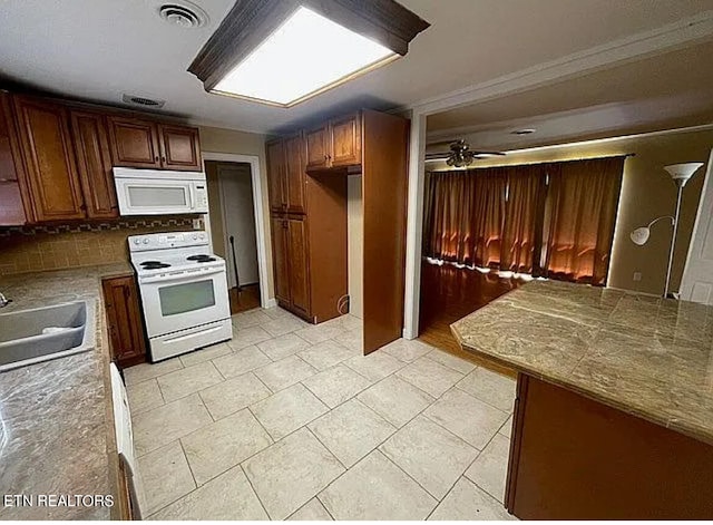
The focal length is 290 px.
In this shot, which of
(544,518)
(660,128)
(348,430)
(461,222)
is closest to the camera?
(544,518)

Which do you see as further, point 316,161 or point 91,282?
point 316,161

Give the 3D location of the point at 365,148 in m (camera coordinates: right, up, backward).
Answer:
(0.08, 0.97, -2.46)

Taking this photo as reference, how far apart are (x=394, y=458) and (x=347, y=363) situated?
41.3 inches

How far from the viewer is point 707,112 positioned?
299 centimetres

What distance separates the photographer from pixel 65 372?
3.35 feet

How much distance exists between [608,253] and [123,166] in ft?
21.0

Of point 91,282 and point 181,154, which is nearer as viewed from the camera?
point 91,282

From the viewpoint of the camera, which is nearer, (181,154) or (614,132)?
(181,154)

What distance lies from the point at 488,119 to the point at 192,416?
13.3ft

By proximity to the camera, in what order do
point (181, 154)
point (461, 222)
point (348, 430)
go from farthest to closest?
point (461, 222)
point (181, 154)
point (348, 430)

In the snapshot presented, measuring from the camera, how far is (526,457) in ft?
4.27

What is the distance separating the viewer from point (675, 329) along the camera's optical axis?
4.32 feet

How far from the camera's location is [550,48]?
1702 mm

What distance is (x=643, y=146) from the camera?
4.10 m

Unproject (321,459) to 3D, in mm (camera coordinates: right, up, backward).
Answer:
(-210, -1179, -1718)

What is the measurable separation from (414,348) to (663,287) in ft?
13.2

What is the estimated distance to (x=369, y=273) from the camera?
2.72m

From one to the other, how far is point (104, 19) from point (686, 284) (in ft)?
14.2

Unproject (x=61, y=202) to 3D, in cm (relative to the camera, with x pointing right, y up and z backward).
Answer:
(-241, 49, -235)

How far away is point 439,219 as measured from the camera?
271 inches

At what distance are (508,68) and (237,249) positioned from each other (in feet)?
13.9

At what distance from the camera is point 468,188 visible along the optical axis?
244 inches
